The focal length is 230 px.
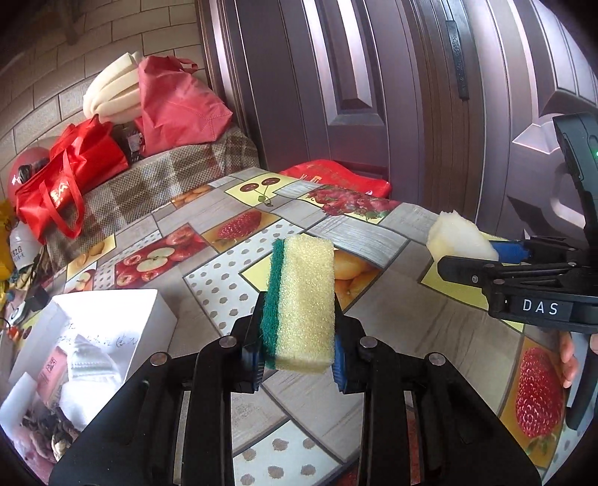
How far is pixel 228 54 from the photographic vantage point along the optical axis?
554 mm

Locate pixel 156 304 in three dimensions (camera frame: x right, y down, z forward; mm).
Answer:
(-122, 53, 172)

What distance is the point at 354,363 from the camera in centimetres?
6.9

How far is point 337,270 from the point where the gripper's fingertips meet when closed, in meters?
0.11

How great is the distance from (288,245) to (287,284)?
0.77 inches

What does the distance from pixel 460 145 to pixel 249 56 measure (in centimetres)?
63.6

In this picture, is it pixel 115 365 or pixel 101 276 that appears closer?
pixel 115 365

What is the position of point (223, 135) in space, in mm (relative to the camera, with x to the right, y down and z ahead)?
(-203, -306, 574)

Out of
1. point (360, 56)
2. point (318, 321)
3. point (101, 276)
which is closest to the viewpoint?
point (318, 321)

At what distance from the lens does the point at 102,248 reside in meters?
0.37

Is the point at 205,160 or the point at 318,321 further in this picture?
the point at 205,160

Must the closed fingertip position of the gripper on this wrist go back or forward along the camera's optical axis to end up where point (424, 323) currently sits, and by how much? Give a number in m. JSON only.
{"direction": "forward", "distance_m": 0.027}

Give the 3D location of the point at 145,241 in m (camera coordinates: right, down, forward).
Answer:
(-0.283, -0.007, 0.367)

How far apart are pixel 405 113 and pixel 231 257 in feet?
1.62

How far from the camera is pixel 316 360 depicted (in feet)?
0.26

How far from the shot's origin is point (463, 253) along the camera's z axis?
0.14 metres

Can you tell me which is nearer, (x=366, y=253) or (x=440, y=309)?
(x=440, y=309)

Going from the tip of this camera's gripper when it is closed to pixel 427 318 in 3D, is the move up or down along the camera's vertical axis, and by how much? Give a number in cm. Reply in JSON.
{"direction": "down", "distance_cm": 2.5}

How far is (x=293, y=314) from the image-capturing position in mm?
87

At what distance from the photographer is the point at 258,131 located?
2.177ft

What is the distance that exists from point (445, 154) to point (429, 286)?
0.882ft

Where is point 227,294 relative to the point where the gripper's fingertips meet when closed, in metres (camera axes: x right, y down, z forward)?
(-0.070, 0.016, 0.097)

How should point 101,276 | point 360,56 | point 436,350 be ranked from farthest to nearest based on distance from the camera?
point 360,56
point 101,276
point 436,350

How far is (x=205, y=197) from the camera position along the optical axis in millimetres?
460

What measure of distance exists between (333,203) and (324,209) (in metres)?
0.02

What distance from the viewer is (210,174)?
23.60 inches

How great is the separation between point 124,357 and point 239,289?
0.15m
